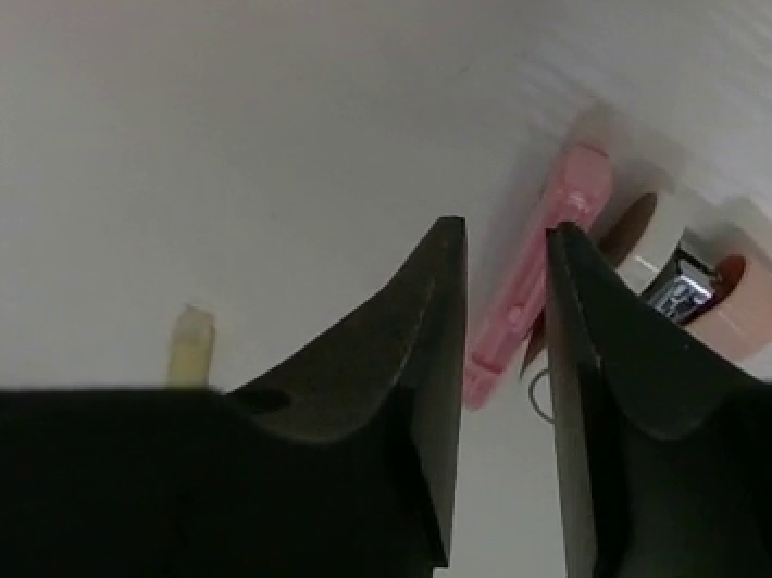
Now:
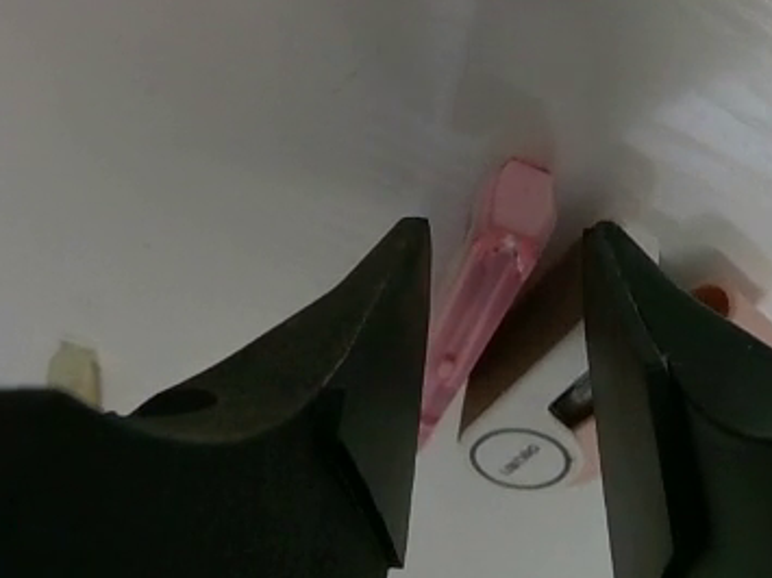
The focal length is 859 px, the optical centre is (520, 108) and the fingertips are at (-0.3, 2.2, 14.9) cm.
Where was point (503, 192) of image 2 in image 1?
[570, 169]
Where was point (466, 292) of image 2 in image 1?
[533, 250]
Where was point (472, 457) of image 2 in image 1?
[531, 393]
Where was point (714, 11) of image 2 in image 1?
[739, 28]
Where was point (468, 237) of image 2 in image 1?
[542, 202]
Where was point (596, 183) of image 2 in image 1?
[643, 164]
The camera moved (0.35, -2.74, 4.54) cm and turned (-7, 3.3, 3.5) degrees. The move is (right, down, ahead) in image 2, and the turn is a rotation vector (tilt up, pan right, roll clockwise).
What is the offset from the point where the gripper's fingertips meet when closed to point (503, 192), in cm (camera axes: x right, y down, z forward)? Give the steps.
Same point in image 1: (570, 169)
Lens distortion: small
Without the rotation = (570, 169) rotated by (7, -3.3, -3.5) degrees = (521, 62)
Parallax in y = 62 - 192 = -130 px
Pixels from centre = 62 - 108 = -46 px
Depth = (focal length * move down - pixels from centre * move ahead) / parallax = (859 * (-2.74) - (-46) * 4.54) / (-130) = (-2353.66 - (-208.84)) / (-130) = -2144.82 / (-130) = 16.5 cm
Right of the camera = (x - centre x) * depth / focal length = (503 - 520) * 16.5 / 859 = -0.3 cm
Down from the camera = (y - centre y) * depth / focal length = (192 - 108) * 16.5 / 859 = 1.6 cm
Offset = (right, down, depth) - fingertips = (-0.3, 1.6, 16.5) - (-0.3, 2.2, 14.9) = (0.0, -0.6, 1.6) cm
Would the fingertips close on that exact spot? maybe
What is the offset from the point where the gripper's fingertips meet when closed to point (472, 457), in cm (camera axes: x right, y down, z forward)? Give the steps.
Same point in image 1: (531, 393)
Lens distortion: small
Without the rotation = (531, 393) rotated by (7, -3.3, -3.5) degrees = (496, 281)
Parallax in y = 281 - 457 = -176 px
Pixels from centre = 281 - 108 = 173 px
Depth = (focal length * move down - pixels from centre * move ahead) / parallax = (859 * (-2.74) - 173 * 4.54) / (-176) = (-2353.66 - 785.42) / (-176) = -3139.08 / (-176) = 17.8 cm
Right of the camera = (x - centre x) * depth / focal length = (472 - 520) * 17.8 / 859 = -1.0 cm
Down from the camera = (y - centre y) * depth / focal length = (457 - 108) * 17.8 / 859 = 7.2 cm
Offset = (right, down, depth) - fingertips = (-1.0, 7.2, 17.8) - (-0.3, 2.2, 14.9) = (-0.7, 5.0, 2.9) cm
Would the fingertips close on that exact spot? no
